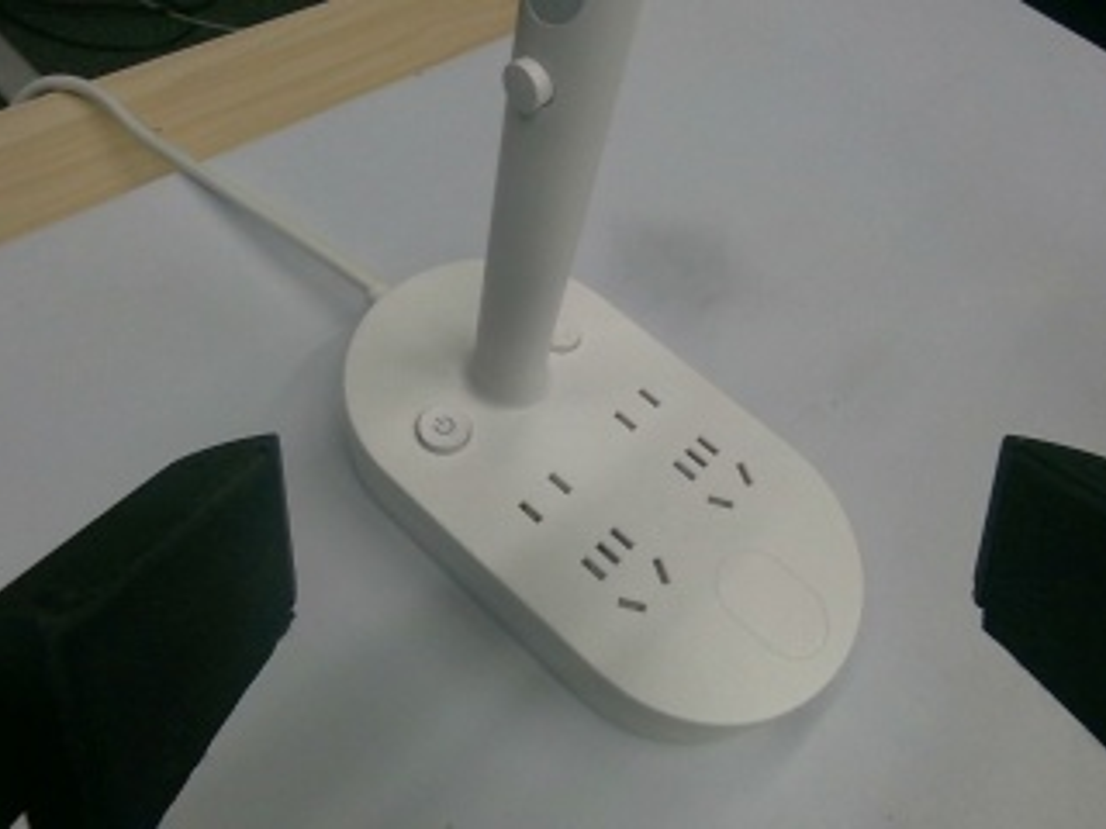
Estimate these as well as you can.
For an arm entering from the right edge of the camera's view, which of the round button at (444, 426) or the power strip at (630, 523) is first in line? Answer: the power strip
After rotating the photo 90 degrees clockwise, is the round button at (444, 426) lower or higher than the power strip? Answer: higher
